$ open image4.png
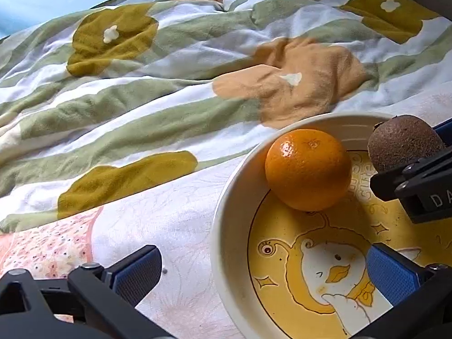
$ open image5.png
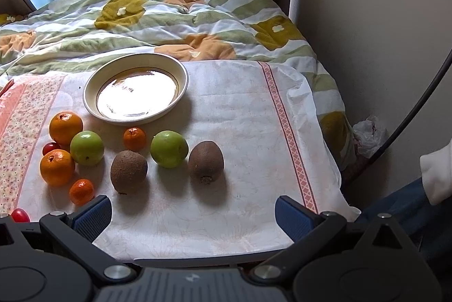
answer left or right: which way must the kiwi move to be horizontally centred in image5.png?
right
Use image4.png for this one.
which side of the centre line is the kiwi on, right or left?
right
